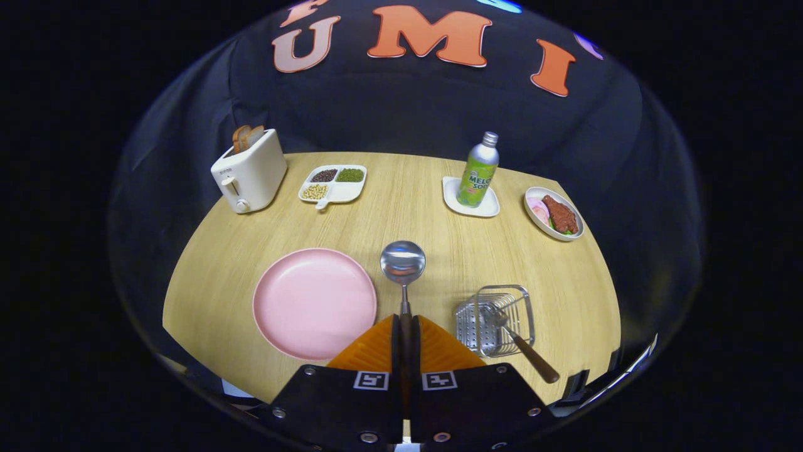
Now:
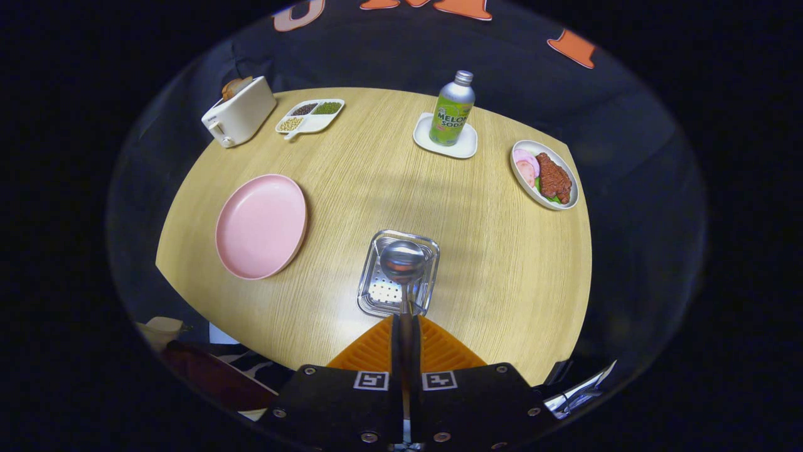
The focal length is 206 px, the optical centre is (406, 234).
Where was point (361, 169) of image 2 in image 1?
[409, 238]
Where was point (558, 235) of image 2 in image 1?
[579, 261]
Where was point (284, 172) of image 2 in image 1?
[326, 246]
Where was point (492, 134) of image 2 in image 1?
[502, 187]
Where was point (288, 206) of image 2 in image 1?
[347, 282]
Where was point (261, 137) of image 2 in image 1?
[280, 204]
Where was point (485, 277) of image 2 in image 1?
[542, 310]
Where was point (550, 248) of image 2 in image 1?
[577, 273]
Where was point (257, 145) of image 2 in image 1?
[279, 214]
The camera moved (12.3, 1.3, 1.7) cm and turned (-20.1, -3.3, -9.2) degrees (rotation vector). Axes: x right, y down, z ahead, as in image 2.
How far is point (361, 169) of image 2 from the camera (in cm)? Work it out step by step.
In image 1: (409, 238)
Lens distortion: too large to triangulate
Depth by eye ≈ 36.2 cm
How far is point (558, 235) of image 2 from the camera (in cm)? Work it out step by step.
In image 1: (579, 261)
Lens distortion: too large to triangulate
Depth by eye ≈ 34.8 cm
